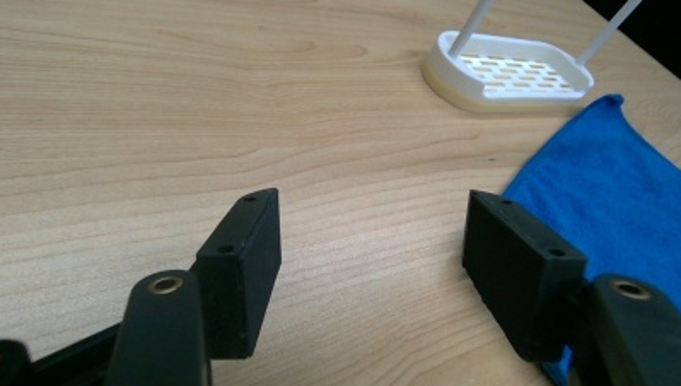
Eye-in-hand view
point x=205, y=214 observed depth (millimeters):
155
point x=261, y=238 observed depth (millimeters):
86
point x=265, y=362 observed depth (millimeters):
129
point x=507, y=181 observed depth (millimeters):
239
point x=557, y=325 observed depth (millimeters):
73
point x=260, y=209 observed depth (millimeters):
89
